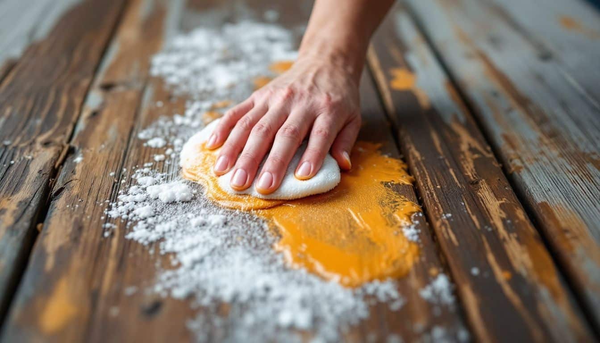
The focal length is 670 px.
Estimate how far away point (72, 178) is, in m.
0.656
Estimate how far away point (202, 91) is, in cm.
80.9
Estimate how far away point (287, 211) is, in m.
0.620
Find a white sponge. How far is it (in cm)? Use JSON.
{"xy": [288, 181], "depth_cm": 63.3}
